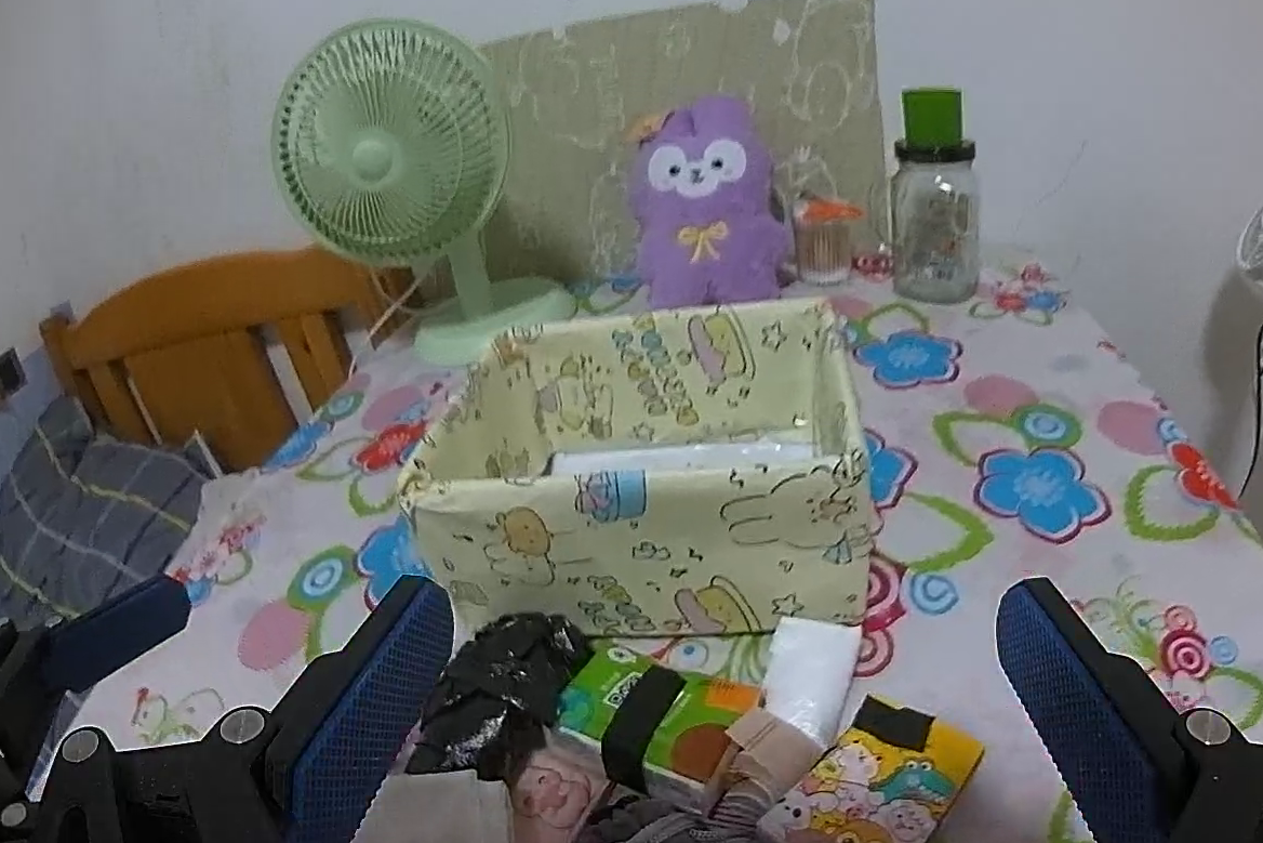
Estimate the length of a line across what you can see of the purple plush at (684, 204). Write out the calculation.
Physical size ≈ 12.8 cm
Endpoints: (631, 211), (769, 193)
Size in the image = √((769 - 631)² + (211 - 193)²) = 139 px
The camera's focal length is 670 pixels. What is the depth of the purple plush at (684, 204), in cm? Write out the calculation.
Distance = focal length × physical size / size in the image = 670 × 12.8 / 139 = 61.7 cm
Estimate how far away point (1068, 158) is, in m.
0.621
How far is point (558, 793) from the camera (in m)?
0.219
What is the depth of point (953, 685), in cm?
25.0
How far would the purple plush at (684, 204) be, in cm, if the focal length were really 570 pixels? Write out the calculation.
Distance = focal length × physical size / size in the image = 570 × 12.8 / 139 = 52.5 cm
